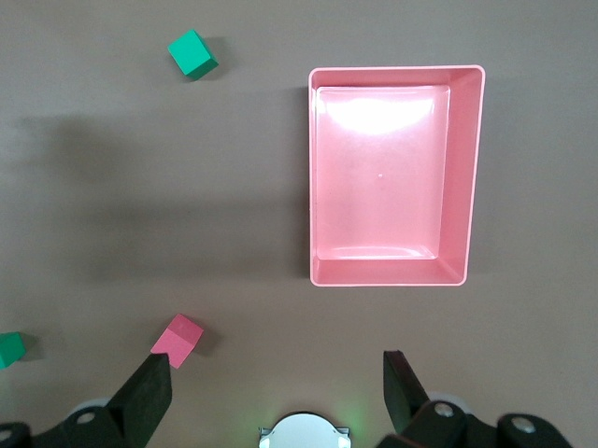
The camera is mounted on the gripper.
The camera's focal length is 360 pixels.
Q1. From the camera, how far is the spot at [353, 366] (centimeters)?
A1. 71.0 centimeters.

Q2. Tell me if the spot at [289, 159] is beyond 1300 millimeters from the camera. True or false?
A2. False.

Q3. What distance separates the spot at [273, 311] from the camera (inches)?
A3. 27.1 inches.

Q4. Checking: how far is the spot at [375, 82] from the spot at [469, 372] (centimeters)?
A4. 57.4 centimeters.

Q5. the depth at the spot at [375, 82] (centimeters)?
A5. 56.2 centimeters.

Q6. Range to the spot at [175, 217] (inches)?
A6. 25.7 inches.

